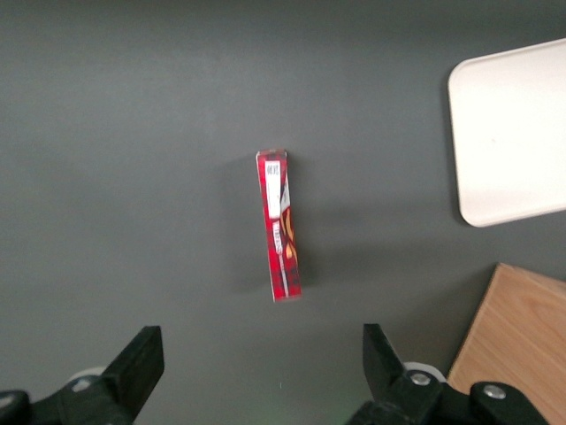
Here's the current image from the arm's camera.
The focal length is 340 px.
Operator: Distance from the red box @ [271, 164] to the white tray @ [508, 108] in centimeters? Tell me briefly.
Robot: 39.4 centimetres or so.
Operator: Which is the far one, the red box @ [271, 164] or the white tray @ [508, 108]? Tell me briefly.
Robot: The white tray, it's more distant.
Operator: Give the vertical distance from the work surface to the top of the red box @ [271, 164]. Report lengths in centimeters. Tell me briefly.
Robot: It reaches 11.2 centimetres.
